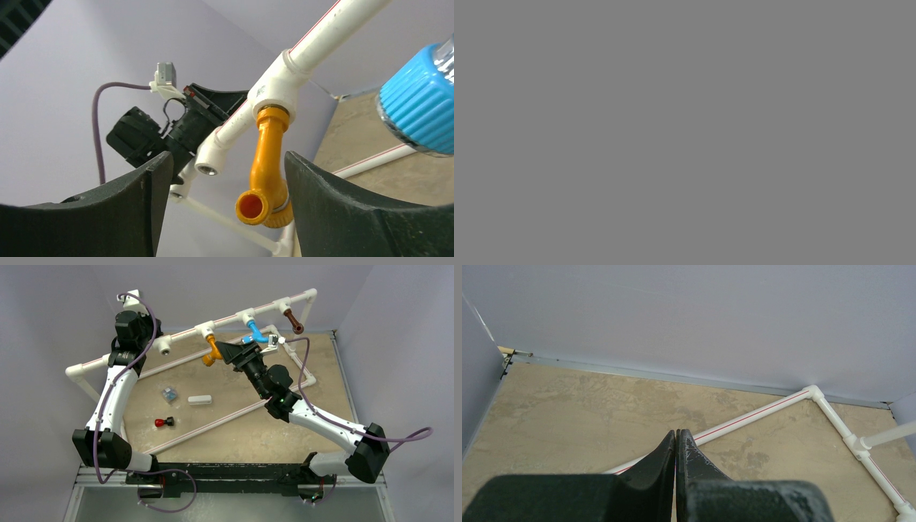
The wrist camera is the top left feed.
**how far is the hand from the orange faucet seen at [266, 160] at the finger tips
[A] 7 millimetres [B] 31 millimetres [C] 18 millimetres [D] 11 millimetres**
[B] 31 millimetres

